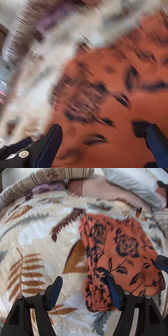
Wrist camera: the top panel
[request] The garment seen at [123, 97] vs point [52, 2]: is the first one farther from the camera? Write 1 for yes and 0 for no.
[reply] 0
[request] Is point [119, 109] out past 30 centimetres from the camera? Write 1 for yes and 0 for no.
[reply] 0
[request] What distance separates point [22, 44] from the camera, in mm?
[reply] Its depth is about 722 millimetres.
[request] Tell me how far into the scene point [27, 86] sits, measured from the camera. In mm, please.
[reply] Roughly 562 millimetres from the viewpoint.
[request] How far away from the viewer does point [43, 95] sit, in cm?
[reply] 41.6 centimetres.
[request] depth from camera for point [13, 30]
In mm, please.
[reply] 622 millimetres.
